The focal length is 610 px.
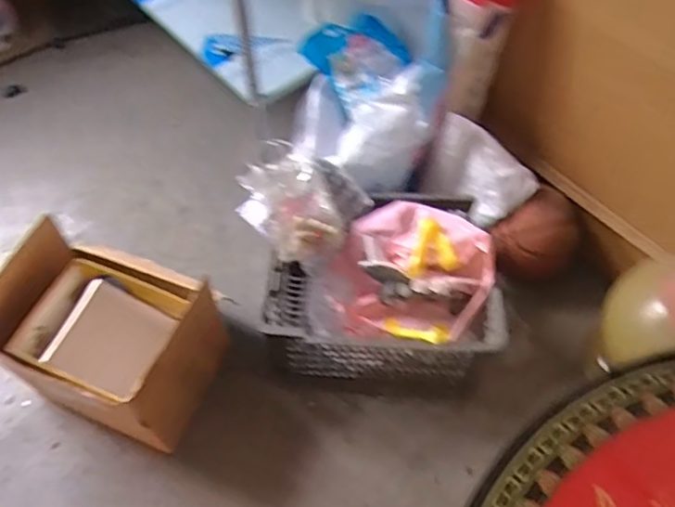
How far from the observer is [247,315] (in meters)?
1.489

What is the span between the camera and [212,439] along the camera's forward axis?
51.05 inches

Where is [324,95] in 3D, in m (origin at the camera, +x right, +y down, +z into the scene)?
(-0.033, -0.387, 1.489)

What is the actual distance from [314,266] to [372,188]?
22.5 centimetres

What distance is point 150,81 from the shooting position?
197.6cm

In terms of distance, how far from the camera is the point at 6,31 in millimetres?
2273

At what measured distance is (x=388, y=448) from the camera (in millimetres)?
1286

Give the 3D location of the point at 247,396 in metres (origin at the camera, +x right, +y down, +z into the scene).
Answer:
(-0.202, 0.320, 1.359)

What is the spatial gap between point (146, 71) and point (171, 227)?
1.970ft

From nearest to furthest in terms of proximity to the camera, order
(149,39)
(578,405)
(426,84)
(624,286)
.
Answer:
(578,405) → (624,286) → (426,84) → (149,39)

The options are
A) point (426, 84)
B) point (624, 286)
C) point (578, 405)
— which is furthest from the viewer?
point (426, 84)

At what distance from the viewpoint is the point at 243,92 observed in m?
1.459

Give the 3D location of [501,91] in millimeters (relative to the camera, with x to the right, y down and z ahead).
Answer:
(378, -374, 1408)

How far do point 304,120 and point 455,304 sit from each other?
579 millimetres

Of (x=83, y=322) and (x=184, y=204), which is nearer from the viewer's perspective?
(x=83, y=322)

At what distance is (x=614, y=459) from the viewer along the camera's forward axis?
2.205 ft

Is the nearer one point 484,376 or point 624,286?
point 624,286

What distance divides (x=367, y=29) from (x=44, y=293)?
883 mm

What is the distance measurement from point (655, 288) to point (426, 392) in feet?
1.645

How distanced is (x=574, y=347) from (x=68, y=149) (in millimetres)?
1554

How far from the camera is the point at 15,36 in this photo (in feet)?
7.553

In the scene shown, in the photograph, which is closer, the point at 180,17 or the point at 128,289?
the point at 128,289

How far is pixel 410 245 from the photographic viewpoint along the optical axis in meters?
1.221
